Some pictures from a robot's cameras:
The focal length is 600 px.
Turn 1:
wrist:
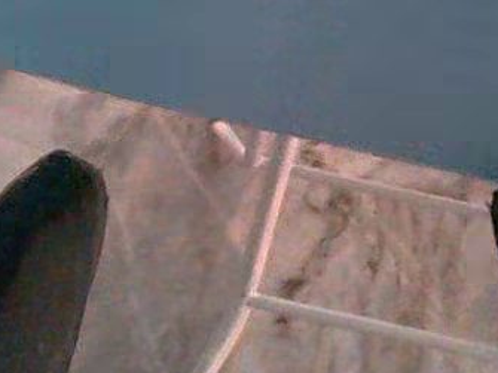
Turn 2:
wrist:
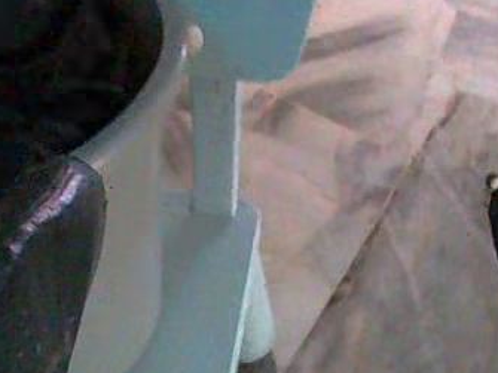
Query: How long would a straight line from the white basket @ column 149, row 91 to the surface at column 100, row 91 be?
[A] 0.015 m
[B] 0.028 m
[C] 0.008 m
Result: [B]
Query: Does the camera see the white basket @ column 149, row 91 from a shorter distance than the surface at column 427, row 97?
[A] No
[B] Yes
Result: [B]
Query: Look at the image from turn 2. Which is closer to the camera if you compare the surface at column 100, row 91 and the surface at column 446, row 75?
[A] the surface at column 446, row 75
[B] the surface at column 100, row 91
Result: [B]
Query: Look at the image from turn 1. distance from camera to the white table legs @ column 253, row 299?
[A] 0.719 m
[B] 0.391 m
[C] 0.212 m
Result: [A]
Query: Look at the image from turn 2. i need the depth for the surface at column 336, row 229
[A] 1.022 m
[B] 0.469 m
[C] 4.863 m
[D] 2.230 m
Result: [A]
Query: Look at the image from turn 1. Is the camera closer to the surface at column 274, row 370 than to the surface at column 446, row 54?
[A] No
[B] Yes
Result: [A]
